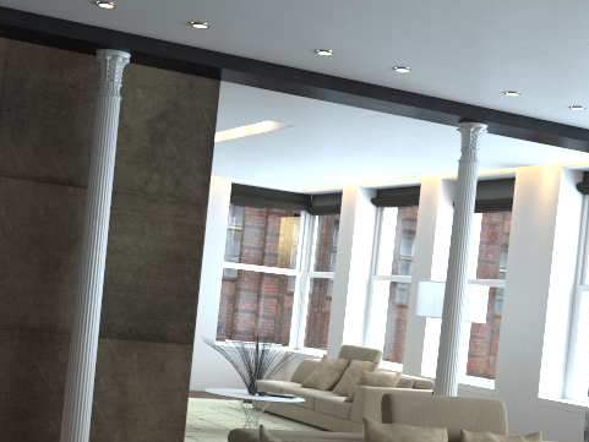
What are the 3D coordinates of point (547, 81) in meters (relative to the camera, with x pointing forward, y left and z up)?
(7.35, -1.67, 0.91)

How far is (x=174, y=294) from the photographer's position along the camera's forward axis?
7.65 m

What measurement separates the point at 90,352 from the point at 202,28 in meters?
2.19

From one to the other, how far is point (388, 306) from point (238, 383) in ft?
8.68

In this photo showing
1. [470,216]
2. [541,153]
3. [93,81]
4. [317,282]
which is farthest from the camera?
[317,282]

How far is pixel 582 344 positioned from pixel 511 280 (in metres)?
1.03

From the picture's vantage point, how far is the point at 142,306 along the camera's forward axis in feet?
24.7

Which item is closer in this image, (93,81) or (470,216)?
(93,81)

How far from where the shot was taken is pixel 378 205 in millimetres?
14479

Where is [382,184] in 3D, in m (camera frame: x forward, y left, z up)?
(14.03, -1.12, 0.46)

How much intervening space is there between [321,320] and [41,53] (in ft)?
29.5

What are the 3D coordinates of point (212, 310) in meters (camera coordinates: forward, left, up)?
(15.17, 1.15, -1.26)

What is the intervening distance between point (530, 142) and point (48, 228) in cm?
460

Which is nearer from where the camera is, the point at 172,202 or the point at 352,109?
the point at 172,202

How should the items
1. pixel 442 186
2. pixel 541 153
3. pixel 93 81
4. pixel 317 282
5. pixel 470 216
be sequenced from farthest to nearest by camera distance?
pixel 317 282, pixel 442 186, pixel 541 153, pixel 470 216, pixel 93 81

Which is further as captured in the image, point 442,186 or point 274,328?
point 274,328

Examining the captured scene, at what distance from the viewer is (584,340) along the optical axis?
1095 centimetres

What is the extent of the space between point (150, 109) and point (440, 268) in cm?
610

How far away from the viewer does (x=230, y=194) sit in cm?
1556

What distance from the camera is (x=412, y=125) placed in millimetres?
9514

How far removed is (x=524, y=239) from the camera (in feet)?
37.6

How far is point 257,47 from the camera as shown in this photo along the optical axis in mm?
7146

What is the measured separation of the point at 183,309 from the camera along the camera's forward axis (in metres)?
7.68
